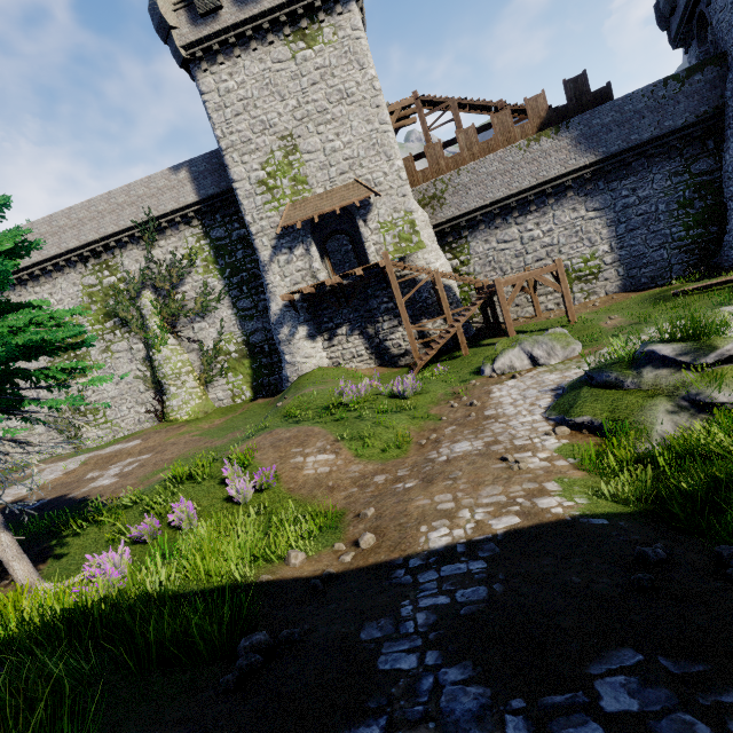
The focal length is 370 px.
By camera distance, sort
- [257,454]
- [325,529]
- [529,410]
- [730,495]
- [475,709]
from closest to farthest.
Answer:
1. [475,709]
2. [730,495]
3. [325,529]
4. [529,410]
5. [257,454]

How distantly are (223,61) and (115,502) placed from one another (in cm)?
2310

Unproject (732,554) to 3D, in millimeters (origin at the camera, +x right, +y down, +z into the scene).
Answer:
(3409, 1755, 3414)

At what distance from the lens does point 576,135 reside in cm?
2008

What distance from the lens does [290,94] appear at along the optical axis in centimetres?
2062

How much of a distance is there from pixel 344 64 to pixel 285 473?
72.8 ft

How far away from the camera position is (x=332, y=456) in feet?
33.3

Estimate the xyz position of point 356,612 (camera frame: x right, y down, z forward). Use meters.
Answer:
(-0.11, 2.65, 3.95)

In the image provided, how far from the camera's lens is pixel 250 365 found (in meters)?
26.3

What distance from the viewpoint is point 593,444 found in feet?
24.5

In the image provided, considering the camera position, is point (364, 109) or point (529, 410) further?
point (364, 109)

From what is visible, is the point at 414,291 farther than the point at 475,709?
Yes

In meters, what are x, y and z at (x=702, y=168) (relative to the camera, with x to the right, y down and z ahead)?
(17.64, -10.37, 19.23)

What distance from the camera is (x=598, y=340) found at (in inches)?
574

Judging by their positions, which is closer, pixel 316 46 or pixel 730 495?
pixel 730 495

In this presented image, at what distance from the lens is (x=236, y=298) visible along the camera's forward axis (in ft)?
84.1

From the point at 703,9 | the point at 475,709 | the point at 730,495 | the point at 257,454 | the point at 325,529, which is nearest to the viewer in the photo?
the point at 475,709

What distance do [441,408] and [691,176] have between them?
19695 mm

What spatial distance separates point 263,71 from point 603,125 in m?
18.8

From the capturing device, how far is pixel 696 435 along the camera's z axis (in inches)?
226

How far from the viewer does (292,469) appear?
9.87 meters

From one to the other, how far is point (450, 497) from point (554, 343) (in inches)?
401

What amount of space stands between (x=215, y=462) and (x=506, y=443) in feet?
27.3
